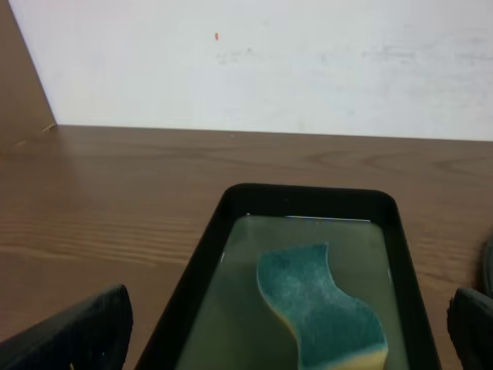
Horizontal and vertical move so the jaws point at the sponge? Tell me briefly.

3.0 centimetres right and 12.1 centimetres down should do it.

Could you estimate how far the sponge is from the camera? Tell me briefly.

It's roughly 24.1 centimetres from the lens.

